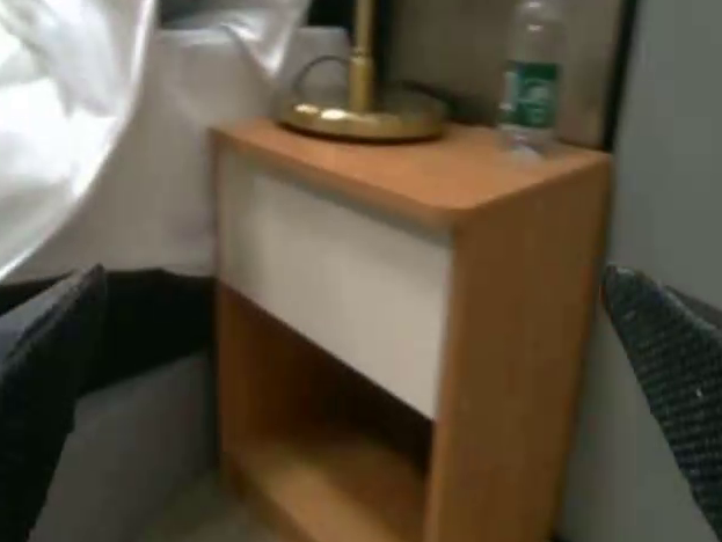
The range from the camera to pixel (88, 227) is 57.1 cm.
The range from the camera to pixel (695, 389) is 10.0 cm.
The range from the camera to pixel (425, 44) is 78.8 cm.
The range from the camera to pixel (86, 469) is 66.1 cm.
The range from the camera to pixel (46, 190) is 48.6 cm.
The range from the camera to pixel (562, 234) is 58.9 cm.
